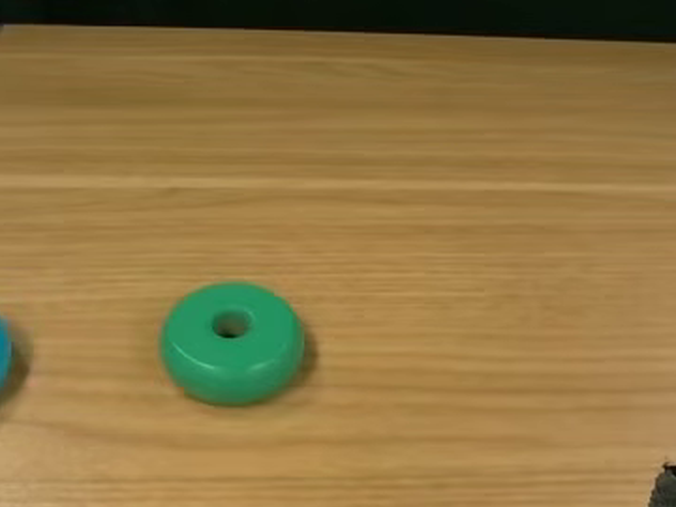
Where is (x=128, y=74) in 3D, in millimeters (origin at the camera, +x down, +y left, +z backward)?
(-129, 151, -514)

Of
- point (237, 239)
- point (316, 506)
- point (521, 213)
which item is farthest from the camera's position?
point (521, 213)

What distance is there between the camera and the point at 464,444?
0.284 meters

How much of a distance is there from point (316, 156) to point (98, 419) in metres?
0.221

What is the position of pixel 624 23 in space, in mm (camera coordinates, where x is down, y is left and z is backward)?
(-218, -269, -699)

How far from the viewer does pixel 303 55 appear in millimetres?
561

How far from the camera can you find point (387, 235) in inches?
15.14

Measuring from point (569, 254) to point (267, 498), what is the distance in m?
0.212

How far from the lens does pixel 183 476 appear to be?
26.0cm

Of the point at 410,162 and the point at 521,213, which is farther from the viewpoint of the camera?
the point at 410,162

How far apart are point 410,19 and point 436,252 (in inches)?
15.16

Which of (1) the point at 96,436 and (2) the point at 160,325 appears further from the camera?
(2) the point at 160,325

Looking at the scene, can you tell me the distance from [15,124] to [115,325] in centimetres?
20.1

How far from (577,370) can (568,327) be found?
2.7 centimetres

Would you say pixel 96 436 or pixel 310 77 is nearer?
pixel 96 436

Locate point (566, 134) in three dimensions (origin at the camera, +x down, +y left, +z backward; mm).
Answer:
(-79, -151, -492)

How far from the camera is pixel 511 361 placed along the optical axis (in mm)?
320

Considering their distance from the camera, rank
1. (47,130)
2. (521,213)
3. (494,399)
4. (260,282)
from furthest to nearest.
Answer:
(47,130) → (521,213) → (260,282) → (494,399)

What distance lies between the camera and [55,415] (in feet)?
0.903

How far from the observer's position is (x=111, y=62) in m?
0.526

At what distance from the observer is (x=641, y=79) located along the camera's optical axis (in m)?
0.574

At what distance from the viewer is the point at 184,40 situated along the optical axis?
22.35 inches
